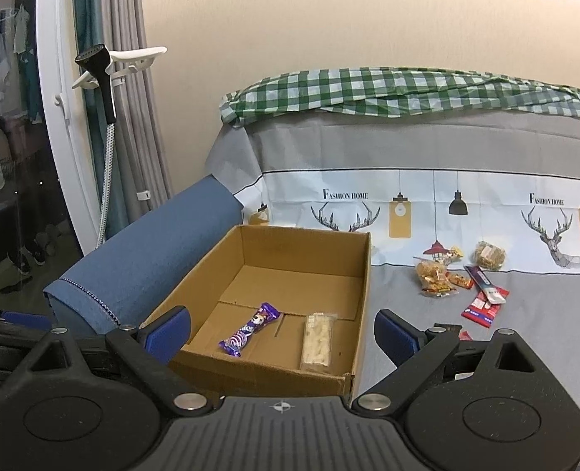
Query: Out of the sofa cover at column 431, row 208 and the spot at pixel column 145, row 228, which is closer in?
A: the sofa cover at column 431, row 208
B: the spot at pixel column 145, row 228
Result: B: the spot at pixel column 145, row 228
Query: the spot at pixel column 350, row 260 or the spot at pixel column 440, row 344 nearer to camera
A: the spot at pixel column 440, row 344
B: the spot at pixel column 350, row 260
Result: A: the spot at pixel column 440, row 344
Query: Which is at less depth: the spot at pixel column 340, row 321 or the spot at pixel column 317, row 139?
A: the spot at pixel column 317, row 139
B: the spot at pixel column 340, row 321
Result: B: the spot at pixel column 340, row 321
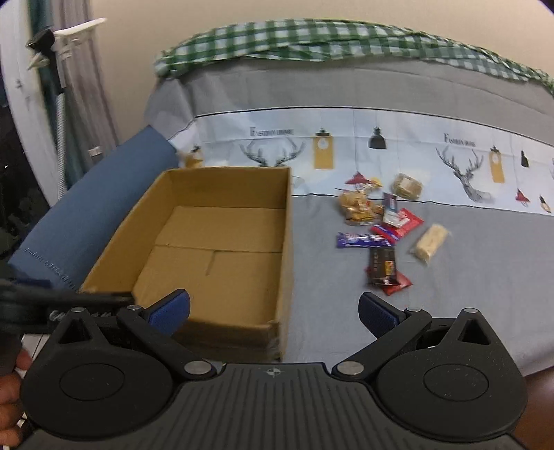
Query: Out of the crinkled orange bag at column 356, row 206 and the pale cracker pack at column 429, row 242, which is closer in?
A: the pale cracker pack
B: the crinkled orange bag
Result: A: the pale cracker pack
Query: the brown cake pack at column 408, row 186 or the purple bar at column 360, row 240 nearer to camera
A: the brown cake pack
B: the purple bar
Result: B: the purple bar
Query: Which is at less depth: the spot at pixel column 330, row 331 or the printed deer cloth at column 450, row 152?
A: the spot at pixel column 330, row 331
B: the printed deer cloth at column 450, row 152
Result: A: the spot at pixel column 330, row 331
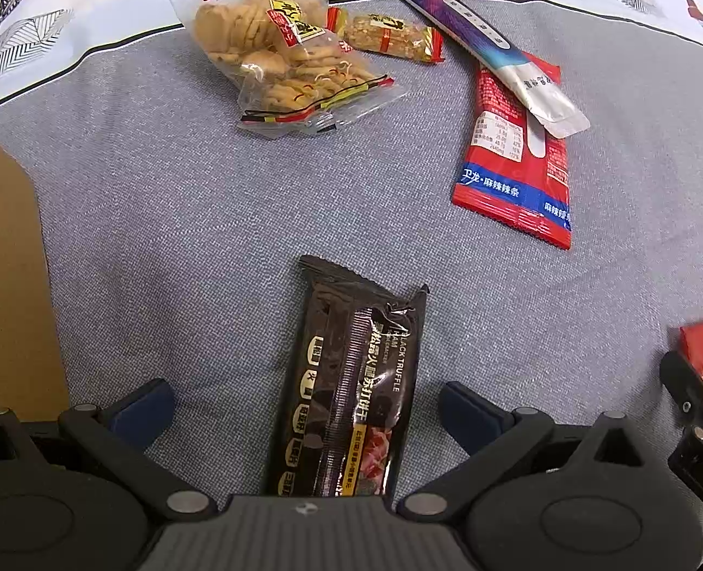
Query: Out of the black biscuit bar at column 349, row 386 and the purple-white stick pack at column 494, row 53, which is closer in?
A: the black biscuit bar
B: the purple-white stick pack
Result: A: the black biscuit bar
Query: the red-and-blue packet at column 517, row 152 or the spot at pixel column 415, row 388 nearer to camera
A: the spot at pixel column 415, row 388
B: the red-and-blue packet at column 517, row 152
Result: A: the spot at pixel column 415, row 388
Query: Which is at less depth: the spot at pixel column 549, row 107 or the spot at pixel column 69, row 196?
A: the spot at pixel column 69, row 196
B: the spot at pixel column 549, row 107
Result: A: the spot at pixel column 69, row 196
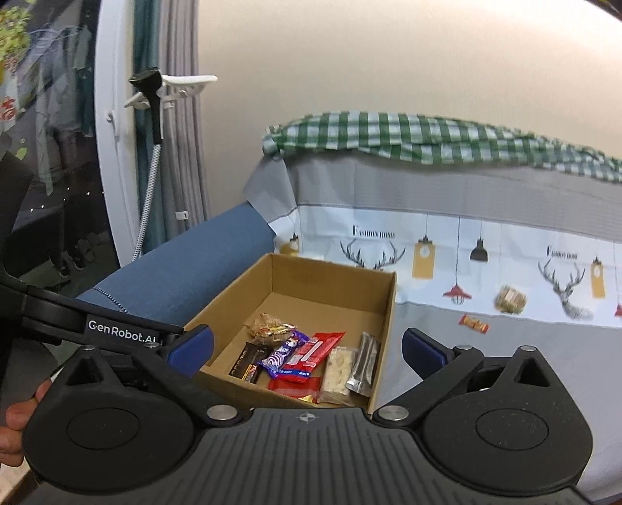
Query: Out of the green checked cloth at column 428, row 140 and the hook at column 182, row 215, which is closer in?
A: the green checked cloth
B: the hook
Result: A: the green checked cloth
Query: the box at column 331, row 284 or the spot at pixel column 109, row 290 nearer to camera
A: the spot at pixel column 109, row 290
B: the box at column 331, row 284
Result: A: the spot at pixel column 109, row 290
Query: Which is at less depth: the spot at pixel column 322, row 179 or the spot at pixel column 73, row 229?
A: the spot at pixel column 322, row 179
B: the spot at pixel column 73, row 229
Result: A: the spot at pixel column 322, row 179
